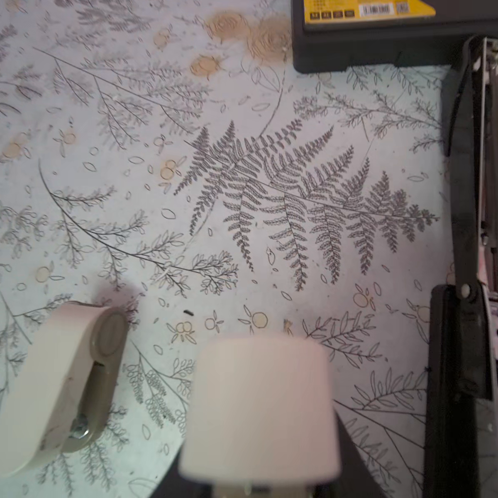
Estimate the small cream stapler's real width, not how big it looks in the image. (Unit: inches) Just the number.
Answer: 1.8
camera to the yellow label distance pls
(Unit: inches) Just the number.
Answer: 6.9
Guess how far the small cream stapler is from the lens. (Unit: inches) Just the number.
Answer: 4.5
